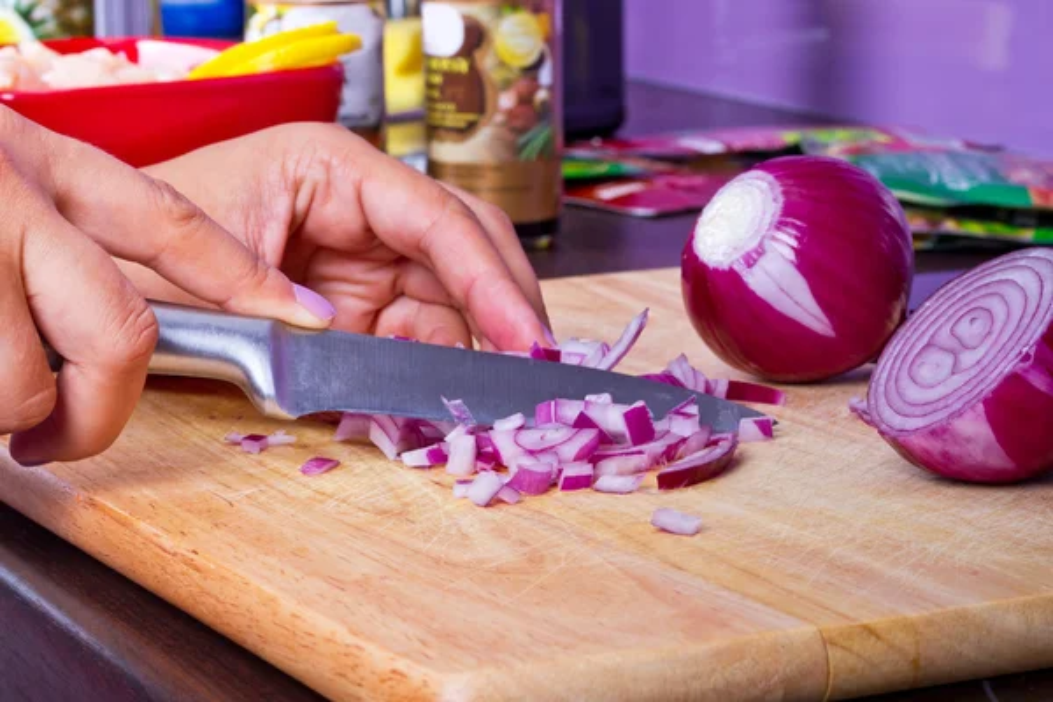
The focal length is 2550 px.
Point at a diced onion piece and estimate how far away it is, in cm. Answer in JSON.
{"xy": [697, 465], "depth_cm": 72.3}
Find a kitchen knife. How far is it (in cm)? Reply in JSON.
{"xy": [385, 371], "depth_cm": 75.4}
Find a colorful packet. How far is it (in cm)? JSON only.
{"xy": [650, 193], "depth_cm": 114.5}
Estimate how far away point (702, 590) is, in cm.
65.0
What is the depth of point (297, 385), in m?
0.744
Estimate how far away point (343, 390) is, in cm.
74.8
